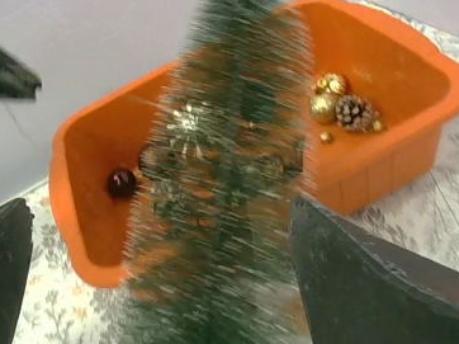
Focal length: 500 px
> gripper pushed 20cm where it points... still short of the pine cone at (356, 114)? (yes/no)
yes
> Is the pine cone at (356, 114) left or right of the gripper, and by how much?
right 211mm
